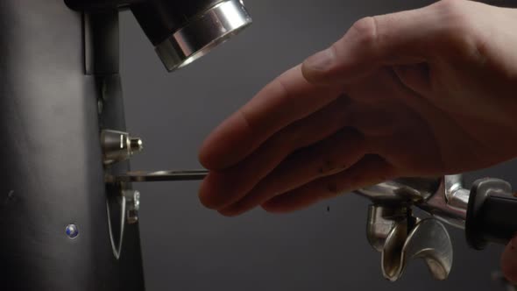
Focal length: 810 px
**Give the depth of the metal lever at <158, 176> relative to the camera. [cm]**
41.5 cm

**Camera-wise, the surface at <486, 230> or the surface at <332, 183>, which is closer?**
the surface at <486, 230>

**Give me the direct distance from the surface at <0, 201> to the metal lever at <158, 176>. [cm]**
8.2 cm

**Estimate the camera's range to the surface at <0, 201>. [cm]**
36.6 cm

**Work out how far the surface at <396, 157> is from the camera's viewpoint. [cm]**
38.0 cm

